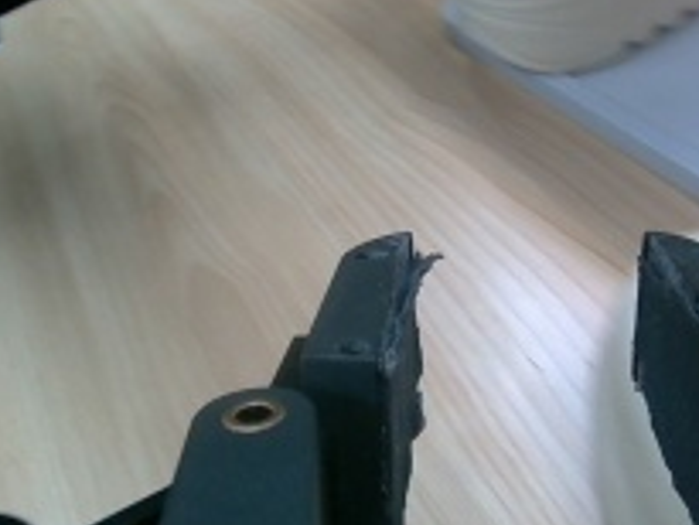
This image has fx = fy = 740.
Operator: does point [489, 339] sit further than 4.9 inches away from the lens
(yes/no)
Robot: Yes.
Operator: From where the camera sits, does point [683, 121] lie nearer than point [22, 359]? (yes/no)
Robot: Yes.
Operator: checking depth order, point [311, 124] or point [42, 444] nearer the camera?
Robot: point [42, 444]
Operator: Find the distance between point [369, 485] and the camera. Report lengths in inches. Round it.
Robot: 3
